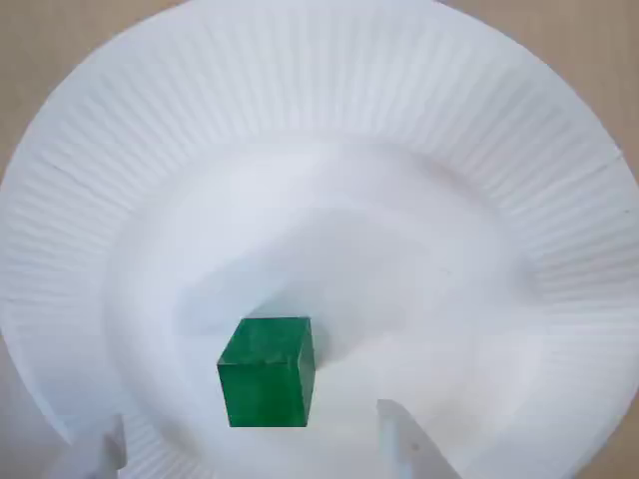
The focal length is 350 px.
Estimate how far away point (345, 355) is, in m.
0.12
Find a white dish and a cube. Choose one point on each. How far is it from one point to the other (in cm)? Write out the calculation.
White dish: pixel (216, 110), depth ≈ 8.7 cm
Cube: pixel (267, 359), depth ≈ 9.2 cm
Offset across the image ≈ 6.5 cm
Depth offset = 9.2 − 8.7 = 0.5 cm
Distance = √(offset across the image² + depth offset²) = √(6.5² + 0.5²) = 6.5 cm
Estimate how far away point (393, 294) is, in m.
0.11
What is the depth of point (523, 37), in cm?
8.2
